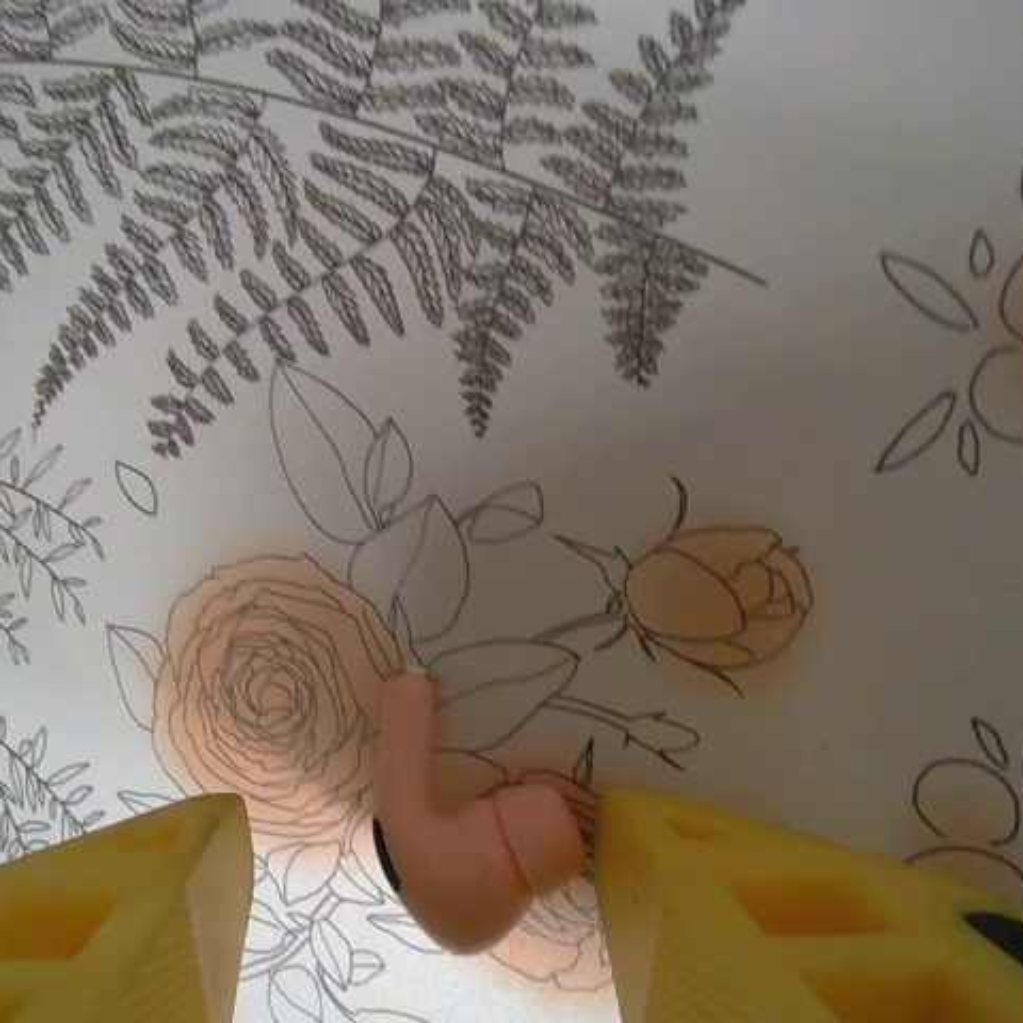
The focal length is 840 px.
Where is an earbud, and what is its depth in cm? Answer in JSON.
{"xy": [465, 868], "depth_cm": 9.5}
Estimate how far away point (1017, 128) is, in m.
0.080
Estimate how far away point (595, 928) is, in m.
0.099
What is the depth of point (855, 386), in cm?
8.6
